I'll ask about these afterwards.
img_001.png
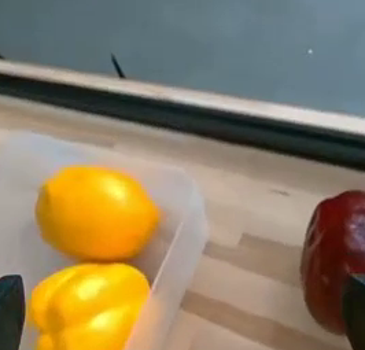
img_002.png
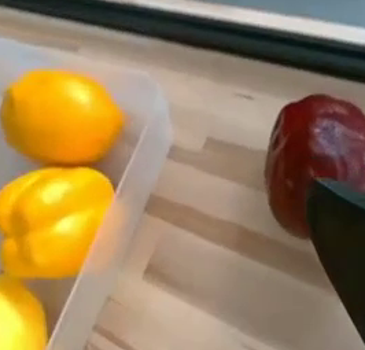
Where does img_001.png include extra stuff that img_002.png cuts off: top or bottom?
top
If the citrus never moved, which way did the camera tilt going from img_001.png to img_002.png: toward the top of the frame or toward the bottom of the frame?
toward the bottom of the frame
